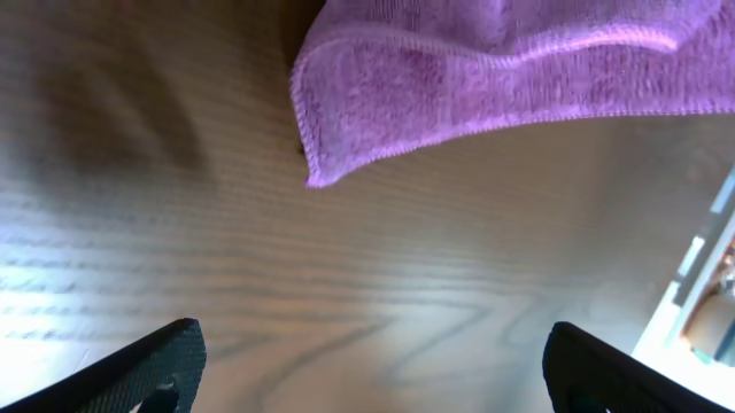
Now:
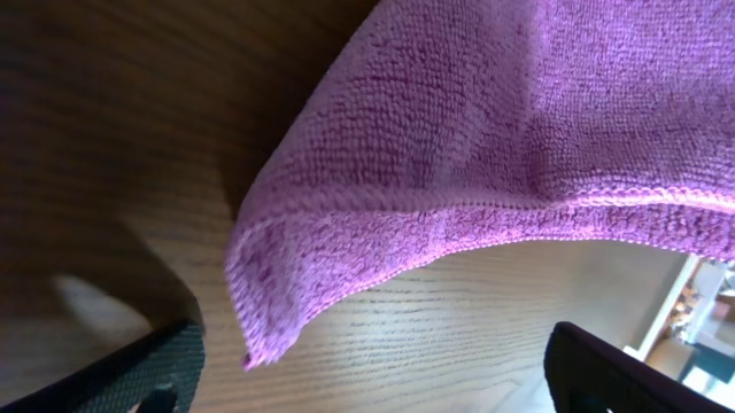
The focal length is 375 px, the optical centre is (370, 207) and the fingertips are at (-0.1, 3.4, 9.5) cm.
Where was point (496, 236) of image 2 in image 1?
[496, 121]
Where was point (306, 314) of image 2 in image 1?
[345, 165]
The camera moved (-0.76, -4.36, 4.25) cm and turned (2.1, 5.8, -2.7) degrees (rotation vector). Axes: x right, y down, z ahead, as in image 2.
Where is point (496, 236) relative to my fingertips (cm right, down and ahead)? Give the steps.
Same point in image 1: (496, 121)
Lens distortion: small
With the camera's turn undone = (496, 121) rotated by (-2.1, -5.8, 2.7) degrees = (458, 143)
Shift in y = 143 - 236 = -93 px
Pixels from centre = 143 - 207 = -64 px
Depth = (focal length · move down - pixels from centre · move ahead) / shift = (375 · (-4.36) - (-64) · 4.25) / (-93) = (-1635 - (-272)) / (-93) = -1363 / (-93) = 14.7 cm
Right of the camera = (x - centre x) · depth / focal length = (496 - 370) · 14.7 / 375 = 4.9 cm
Down from the camera = (y - centre y) · depth / focal length = (236 - 207) · 14.7 / 375 = 1.1 cm
Offset = (right, down, depth) - fingertips = (4.9, 1.1, 14.7) - (-0.1, 3.4, 9.5) = (5.0, -2.3, 5.2) cm
Between the fingers? no
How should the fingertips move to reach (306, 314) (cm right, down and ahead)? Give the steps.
Same point in image 1: (345, 165)
Lens distortion: small
With the camera's turn undone = (345, 165) rotated by (-2.1, -5.8, 2.7) degrees = (308, 176)
Shift in y = 176 - 314 = -138 px
Pixels from centre = 176 - 207 = -31 px
Depth = (focal length · move down - pixels from centre · move ahead) / shift = (375 · (-4.36) - (-31) · 4.25) / (-138) = (-1635 - (-131.75)) / (-138) = -1503.25 / (-138) = 10.9 cm
Right of the camera = (x - centre x) · depth / focal length = (306 - 370) · 10.9 / 375 = -1.9 cm
Down from the camera = (y - centre y) · depth / focal length = (314 - 207) · 10.9 / 375 = 3.1 cm
Offset = (right, down, depth) - fingertips = (-1.9, 3.1, 10.9) - (-0.1, 3.4, 9.5) = (-1.8, -0.3, 1.4) cm
Between the fingers? maybe
